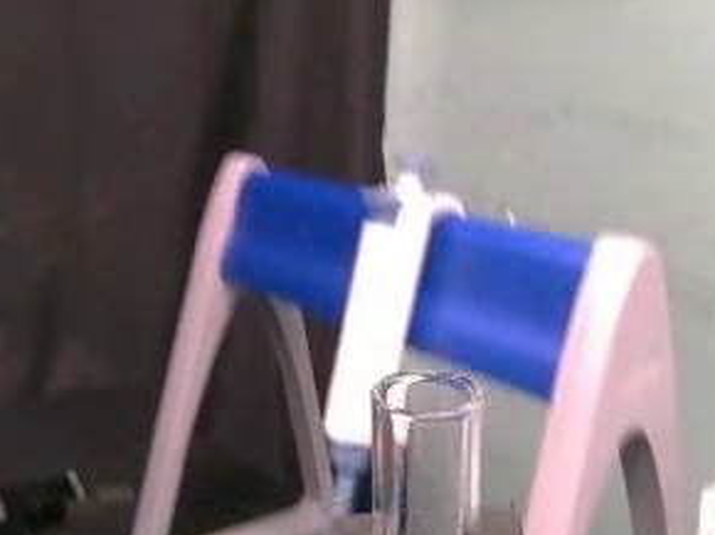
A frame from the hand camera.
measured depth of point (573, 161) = 89cm
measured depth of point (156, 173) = 95cm
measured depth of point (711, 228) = 80cm
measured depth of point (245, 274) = 59cm
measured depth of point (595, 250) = 41cm
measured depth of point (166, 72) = 92cm
